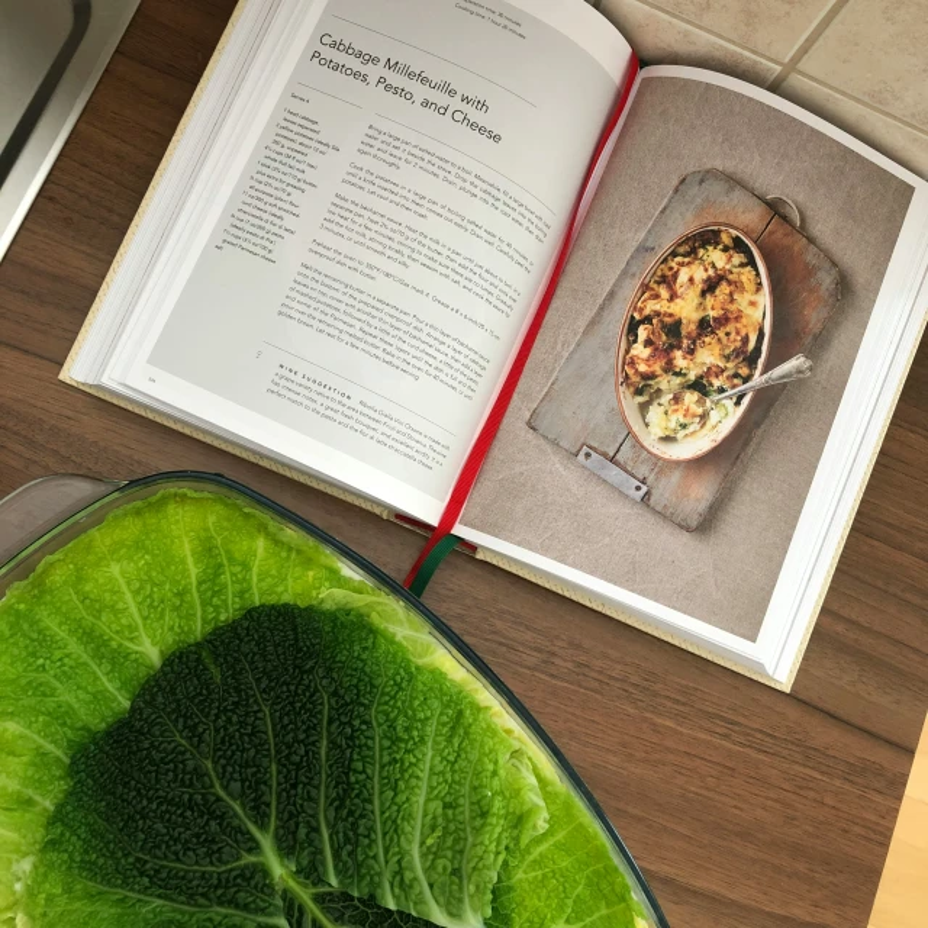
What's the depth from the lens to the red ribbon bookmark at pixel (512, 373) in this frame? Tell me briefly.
Roughly 589 millimetres.
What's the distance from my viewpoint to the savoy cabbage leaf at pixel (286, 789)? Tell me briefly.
About 455 millimetres from the camera.
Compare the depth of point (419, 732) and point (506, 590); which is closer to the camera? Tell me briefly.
Point (419, 732), I think.
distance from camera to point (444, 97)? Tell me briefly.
Around 581 millimetres.
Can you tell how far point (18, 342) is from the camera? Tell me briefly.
Looks like 579 millimetres.
